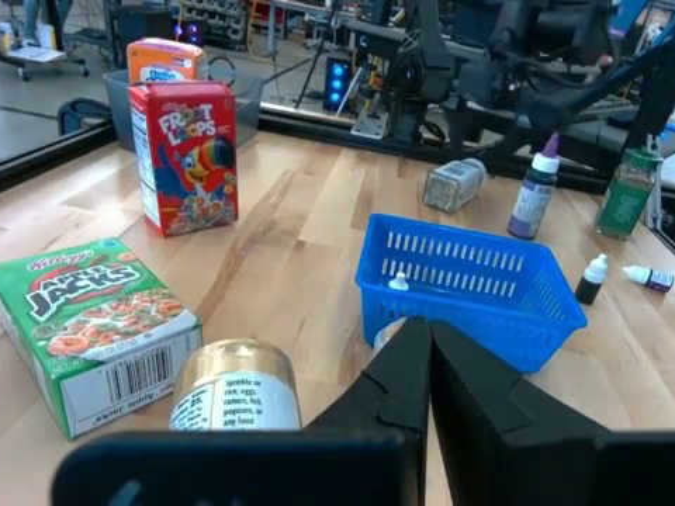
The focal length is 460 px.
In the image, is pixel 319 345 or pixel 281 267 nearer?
pixel 319 345

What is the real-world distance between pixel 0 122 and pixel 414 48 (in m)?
2.762

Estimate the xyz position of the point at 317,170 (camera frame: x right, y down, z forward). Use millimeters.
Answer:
(-27, -119, 667)

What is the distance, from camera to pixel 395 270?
0.448 meters

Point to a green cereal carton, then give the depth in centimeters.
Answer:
[90, 331], 26.9 centimeters

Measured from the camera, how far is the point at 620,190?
567 millimetres

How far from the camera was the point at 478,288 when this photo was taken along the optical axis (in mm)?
437

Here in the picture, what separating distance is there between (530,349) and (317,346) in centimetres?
16.3

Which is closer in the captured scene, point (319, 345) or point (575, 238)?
point (319, 345)

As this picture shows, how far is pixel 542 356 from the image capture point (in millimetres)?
335

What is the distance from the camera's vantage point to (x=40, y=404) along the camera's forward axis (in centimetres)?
28.6

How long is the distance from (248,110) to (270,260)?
1.197 ft

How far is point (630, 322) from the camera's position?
0.430 meters

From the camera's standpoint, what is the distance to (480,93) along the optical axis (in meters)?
0.578

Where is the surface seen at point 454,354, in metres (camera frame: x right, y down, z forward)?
(0.022, 0.019, 0.082)

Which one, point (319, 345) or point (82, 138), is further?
point (82, 138)

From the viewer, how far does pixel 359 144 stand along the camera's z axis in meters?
0.782

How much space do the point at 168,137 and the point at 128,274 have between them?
0.152 metres
